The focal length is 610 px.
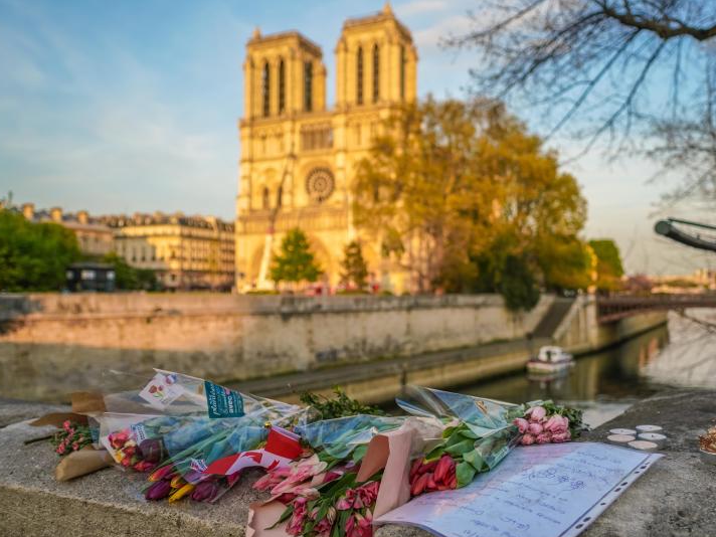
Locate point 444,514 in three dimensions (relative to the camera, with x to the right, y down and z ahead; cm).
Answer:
(24, 67, 162)

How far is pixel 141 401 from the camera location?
2.45m

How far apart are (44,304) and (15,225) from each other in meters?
18.2

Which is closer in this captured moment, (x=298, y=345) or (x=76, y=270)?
(x=298, y=345)

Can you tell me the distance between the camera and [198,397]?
247cm

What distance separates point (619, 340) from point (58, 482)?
4829cm

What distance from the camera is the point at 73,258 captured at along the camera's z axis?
45763mm

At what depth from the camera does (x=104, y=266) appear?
26193 mm

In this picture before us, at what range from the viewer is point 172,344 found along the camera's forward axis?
17659 millimetres

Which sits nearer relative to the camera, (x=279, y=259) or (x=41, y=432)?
(x=41, y=432)

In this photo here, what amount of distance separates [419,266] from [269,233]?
36524mm

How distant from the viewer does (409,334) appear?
87.0 feet

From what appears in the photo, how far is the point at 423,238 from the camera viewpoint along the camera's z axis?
3207 centimetres

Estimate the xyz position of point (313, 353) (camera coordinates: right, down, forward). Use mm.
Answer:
(-1564, 3008, 21686)

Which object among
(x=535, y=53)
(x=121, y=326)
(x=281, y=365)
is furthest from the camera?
(x=281, y=365)

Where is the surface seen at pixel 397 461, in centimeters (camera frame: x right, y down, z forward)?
(12, 58, 182)

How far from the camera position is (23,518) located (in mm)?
2145

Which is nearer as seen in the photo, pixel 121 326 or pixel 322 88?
pixel 121 326

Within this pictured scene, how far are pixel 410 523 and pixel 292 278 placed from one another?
55931 mm

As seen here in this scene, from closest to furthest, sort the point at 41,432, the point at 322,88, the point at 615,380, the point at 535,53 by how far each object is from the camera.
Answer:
the point at 41,432 → the point at 535,53 → the point at 615,380 → the point at 322,88

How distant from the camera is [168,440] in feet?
7.24

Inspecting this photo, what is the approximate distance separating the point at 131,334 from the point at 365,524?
1623cm

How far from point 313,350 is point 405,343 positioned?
5.85m
